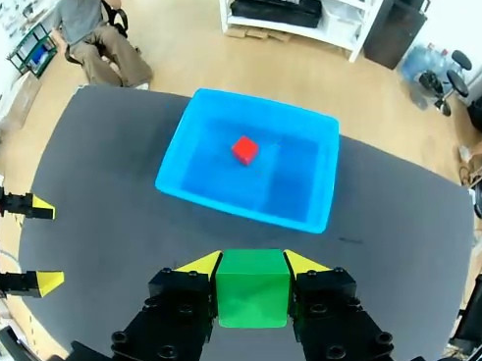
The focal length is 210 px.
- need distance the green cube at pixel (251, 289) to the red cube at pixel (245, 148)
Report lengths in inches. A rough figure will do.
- about 10 inches
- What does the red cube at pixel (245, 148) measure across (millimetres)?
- about 37 millimetres
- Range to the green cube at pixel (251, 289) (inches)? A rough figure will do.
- about 3 inches
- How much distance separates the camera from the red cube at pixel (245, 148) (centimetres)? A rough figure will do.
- about 31 centimetres
